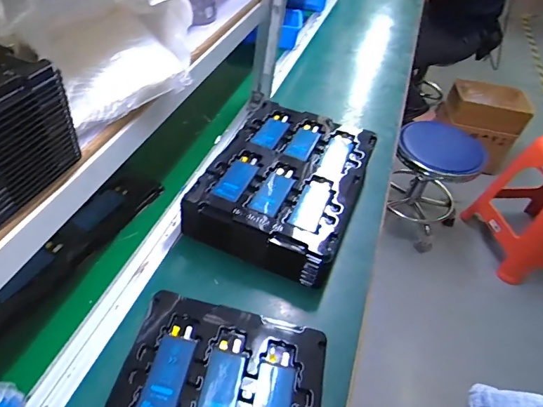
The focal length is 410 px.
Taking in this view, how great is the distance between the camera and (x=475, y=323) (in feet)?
5.064

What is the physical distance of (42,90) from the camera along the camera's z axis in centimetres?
31.4

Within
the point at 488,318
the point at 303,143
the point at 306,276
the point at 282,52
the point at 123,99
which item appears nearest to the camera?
the point at 123,99

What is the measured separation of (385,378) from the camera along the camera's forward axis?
1.601 meters

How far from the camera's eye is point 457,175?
140.6 cm

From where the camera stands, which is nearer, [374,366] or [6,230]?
[6,230]

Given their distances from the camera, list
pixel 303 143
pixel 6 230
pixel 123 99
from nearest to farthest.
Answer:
pixel 6 230, pixel 123 99, pixel 303 143

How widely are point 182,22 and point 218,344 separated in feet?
1.305

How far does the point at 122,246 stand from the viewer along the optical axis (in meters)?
0.604

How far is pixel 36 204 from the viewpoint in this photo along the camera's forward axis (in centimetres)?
34.6

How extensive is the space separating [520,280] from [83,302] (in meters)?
1.492

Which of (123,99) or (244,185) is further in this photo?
(244,185)

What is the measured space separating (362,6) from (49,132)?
6.003ft

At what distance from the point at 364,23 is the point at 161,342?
1693 millimetres

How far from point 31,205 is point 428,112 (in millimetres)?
2136

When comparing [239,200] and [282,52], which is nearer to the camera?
[239,200]

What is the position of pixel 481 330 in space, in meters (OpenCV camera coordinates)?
(0.750, 0.456, 1.533)

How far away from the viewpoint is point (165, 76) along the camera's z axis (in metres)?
0.465

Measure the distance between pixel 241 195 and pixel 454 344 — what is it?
131.4 centimetres

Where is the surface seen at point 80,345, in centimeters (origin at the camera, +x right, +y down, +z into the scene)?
(-24.0, 17.9, 49.3)

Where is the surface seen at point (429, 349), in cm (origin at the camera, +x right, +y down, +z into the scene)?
(59.1, 55.0, 159.1)

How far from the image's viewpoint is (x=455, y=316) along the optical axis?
156.5cm

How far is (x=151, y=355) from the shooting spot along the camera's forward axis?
0.477 meters
